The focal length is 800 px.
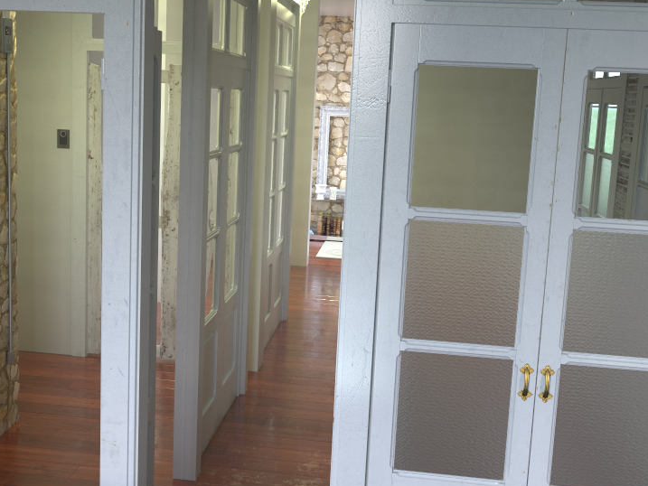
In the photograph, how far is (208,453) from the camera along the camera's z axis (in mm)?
4389

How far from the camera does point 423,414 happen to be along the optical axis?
2.65 metres

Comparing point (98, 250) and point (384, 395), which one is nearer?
point (384, 395)

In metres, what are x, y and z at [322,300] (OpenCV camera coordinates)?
(-0.02, 0.55, 7.70)

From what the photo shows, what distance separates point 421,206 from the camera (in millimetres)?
2528

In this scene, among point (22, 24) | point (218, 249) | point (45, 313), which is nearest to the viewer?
point (218, 249)

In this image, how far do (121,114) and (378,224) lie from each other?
0.90 meters

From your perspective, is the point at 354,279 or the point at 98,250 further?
the point at 98,250

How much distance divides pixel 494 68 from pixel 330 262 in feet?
23.2

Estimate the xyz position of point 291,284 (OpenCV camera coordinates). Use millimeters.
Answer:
(-337, 423, 8287)

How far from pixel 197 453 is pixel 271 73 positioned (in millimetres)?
2600

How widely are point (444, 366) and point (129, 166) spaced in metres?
1.21

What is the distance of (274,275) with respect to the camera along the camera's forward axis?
252 inches

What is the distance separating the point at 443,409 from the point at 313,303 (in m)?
4.94

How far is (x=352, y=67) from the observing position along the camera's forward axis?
2.46m

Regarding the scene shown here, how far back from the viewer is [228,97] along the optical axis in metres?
4.36

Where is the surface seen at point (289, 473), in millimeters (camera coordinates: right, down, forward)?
(-179, 1196, 4205)

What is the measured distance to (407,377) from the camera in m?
2.63

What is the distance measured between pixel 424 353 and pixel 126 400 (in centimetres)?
102

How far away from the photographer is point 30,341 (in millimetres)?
5830

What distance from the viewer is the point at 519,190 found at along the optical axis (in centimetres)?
249

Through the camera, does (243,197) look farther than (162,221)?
No

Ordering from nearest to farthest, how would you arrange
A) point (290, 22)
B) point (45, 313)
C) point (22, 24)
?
point (22, 24) < point (45, 313) < point (290, 22)
